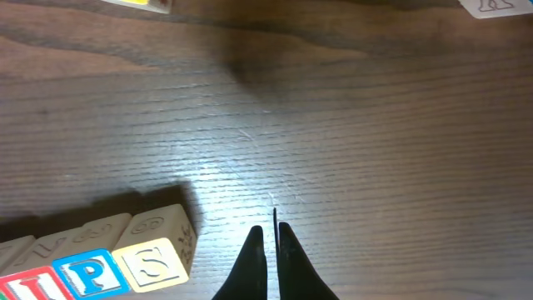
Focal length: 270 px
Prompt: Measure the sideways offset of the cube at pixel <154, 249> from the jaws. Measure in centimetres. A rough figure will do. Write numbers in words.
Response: left five centimetres

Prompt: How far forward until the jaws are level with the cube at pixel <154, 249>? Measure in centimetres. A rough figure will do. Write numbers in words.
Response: three centimetres

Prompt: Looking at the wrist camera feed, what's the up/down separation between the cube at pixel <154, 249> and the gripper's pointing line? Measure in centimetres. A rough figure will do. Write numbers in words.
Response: down three centimetres

